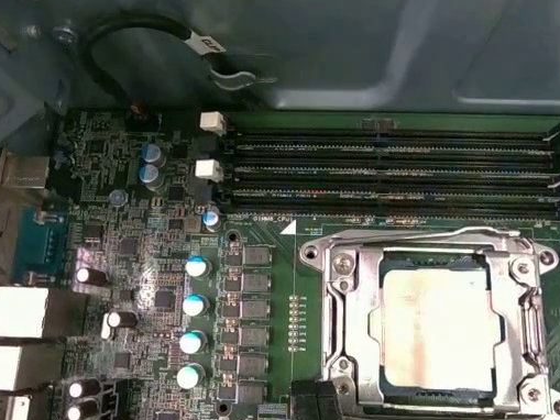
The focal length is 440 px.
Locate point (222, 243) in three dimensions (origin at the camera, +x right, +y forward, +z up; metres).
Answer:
(-0.023, 0.179, -0.014)

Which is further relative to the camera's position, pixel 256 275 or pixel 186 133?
pixel 186 133

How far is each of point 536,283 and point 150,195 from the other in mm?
158

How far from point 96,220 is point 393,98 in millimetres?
135

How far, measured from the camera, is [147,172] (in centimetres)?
18.0

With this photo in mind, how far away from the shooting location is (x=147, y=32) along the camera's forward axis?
5.76 inches

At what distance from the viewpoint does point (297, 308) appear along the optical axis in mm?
170

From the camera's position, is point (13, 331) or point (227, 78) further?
point (227, 78)

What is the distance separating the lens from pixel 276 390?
0.163m

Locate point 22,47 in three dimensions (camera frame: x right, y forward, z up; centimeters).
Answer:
(-7.7, 13.2, 4.9)

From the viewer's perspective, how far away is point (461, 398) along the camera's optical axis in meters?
0.156

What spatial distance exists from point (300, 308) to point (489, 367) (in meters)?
0.072

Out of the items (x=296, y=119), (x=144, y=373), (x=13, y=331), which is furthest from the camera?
(x=296, y=119)

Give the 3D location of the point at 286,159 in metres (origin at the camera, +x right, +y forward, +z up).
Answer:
(0.003, 0.184, 0.021)

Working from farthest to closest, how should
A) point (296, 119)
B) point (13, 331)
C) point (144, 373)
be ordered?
point (296, 119), point (144, 373), point (13, 331)

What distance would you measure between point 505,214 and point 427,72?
2.57 inches

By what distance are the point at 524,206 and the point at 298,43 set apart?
0.110 m

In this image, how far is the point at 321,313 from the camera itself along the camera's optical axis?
0.553 feet

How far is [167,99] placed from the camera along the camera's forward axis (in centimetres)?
18.9

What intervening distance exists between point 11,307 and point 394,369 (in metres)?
0.135

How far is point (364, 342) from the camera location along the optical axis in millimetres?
160

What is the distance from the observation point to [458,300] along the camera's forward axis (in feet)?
0.527
